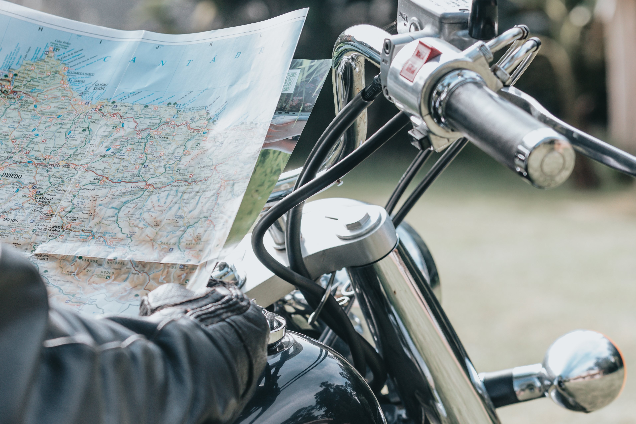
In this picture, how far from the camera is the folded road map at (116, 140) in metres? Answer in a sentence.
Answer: Looking through the camera, the folded road map at (116, 140) is about 1.180 m away.
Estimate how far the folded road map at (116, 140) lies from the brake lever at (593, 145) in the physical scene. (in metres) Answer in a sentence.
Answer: Measured point to point, the brake lever at (593, 145) and the folded road map at (116, 140) are 0.427 m apart.
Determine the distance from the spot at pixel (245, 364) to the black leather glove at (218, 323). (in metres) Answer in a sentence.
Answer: Measured in 3D, the distance from the spot at pixel (245, 364) to the black leather glove at (218, 323) is 0.039 m.
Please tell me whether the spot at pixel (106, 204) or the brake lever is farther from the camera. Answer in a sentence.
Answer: Between the brake lever and the spot at pixel (106, 204), the one that lies farther from the camera is the spot at pixel (106, 204).
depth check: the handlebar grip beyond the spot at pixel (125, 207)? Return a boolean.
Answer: False
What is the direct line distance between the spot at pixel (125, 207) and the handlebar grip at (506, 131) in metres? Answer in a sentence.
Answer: A straight line from the spot at pixel (125, 207) to the handlebar grip at (506, 131) would be 0.374 m long.
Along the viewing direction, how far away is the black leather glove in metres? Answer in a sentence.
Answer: The distance between the lens and the black leather glove is 1.039 m.
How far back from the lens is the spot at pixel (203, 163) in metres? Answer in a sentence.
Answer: The photo places the spot at pixel (203, 163) at a depth of 1.145 m.
